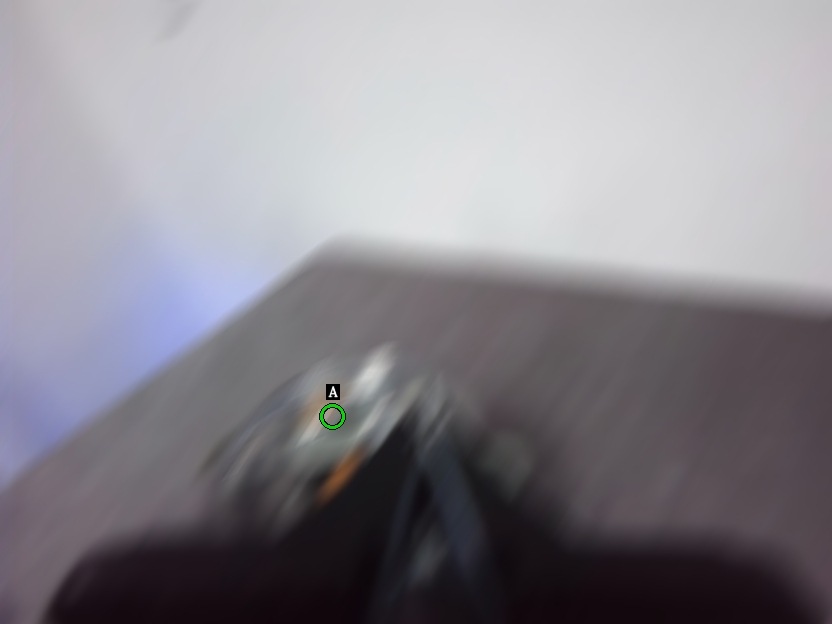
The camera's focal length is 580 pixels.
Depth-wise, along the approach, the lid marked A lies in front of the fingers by 289 mm.
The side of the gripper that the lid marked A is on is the left.
